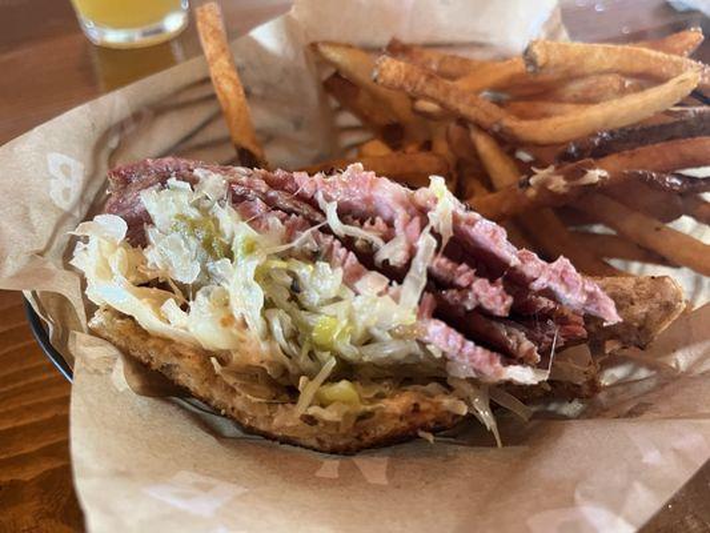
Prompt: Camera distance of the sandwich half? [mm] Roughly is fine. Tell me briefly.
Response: I'd say 254mm.

